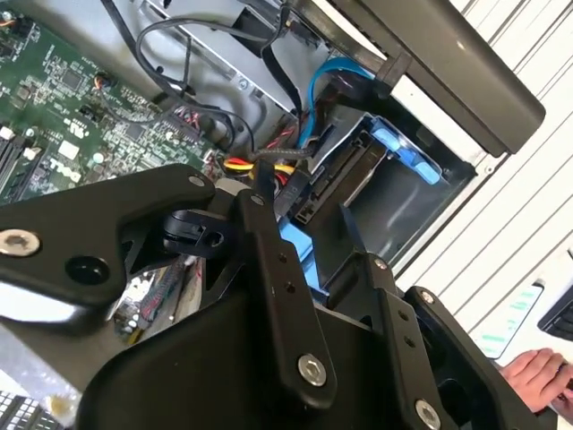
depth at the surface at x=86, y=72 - 11.1 inches
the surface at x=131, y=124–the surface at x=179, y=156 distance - 1.9 inches
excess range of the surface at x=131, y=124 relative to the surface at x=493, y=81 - 5.0 inches
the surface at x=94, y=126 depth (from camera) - 11.7 inches
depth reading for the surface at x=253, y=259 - 3.5 inches
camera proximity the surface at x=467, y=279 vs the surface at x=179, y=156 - The surface at x=179, y=156
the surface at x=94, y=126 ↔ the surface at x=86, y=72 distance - 1.7 inches
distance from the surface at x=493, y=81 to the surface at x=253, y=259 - 6.3 inches
